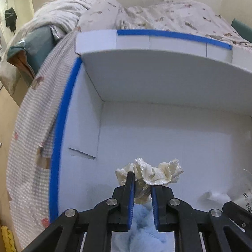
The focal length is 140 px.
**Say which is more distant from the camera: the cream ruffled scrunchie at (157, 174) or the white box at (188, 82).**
white box

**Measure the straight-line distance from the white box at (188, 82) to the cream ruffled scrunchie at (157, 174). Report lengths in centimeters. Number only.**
14.2

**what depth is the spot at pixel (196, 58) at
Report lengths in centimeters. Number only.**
13.2

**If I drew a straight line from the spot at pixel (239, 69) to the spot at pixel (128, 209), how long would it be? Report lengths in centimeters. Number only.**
19.9

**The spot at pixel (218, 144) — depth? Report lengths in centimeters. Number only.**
20.9

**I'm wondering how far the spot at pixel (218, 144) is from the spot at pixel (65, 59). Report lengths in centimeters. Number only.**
45.2

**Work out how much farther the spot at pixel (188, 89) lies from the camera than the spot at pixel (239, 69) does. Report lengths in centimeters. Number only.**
7.1

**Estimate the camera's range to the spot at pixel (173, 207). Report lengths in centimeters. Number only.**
6.6

